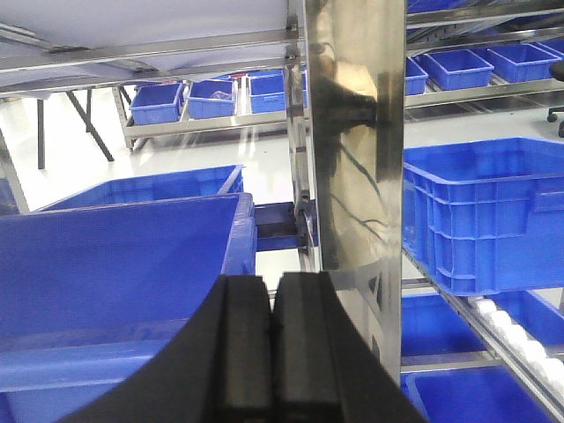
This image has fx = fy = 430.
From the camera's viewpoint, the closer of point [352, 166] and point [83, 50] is point [352, 166].
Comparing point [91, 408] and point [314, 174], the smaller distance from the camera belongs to point [91, 408].
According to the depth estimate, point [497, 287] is 58 cm from the camera.
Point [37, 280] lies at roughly 55 cm from the camera.
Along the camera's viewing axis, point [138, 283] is 55 cm out.
